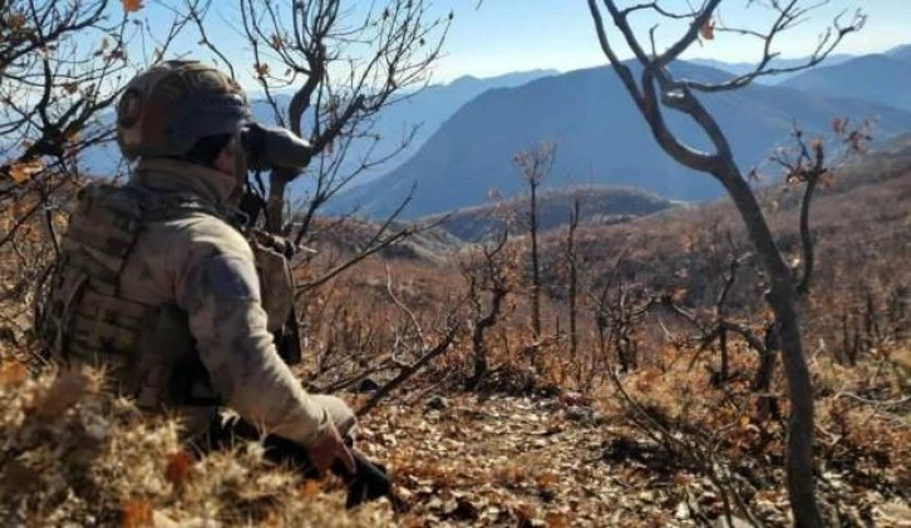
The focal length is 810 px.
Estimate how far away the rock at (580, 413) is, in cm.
816.4
